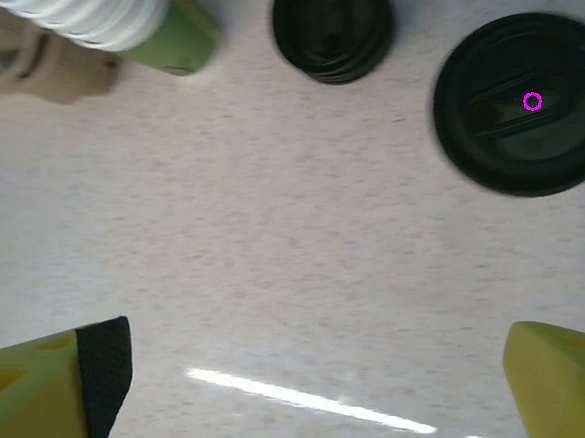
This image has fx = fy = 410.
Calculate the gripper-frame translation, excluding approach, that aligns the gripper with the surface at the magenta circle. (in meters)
0.10 right, then 0.03 up
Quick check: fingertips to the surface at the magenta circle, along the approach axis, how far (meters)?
0.12
